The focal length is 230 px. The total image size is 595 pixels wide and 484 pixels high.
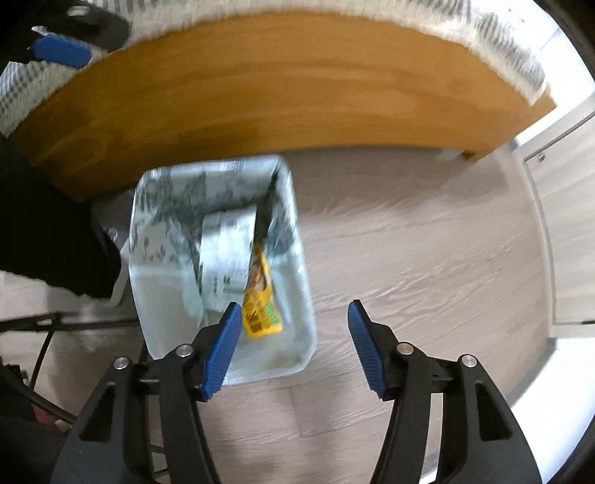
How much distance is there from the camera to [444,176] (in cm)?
49.5

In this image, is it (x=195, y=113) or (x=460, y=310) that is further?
(x=460, y=310)

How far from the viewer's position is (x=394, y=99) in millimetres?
269

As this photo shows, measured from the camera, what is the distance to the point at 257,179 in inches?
10.10

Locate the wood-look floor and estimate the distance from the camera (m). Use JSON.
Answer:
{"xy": [409, 242], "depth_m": 0.440}

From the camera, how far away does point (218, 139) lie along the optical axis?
1.017ft

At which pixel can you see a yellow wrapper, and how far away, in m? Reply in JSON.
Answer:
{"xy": [260, 301], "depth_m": 0.332}

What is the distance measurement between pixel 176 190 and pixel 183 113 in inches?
3.98

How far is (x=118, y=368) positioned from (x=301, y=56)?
287 millimetres

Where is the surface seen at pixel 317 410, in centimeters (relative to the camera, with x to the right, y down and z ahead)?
(4.4, 31.7, 36.0)

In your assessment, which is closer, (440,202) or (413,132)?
(413,132)

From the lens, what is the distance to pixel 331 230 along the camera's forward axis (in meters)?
0.426

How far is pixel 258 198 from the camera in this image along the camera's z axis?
0.299 m

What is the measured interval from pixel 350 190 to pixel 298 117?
7.87 inches

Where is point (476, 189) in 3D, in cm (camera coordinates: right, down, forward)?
(54.7, -17.3, 51.0)

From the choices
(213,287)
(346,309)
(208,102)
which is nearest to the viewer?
(208,102)

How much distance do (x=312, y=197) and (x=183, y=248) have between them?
25.5cm

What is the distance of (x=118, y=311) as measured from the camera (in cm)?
35.3

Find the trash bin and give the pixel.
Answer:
[223, 268]

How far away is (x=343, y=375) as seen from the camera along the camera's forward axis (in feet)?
1.234
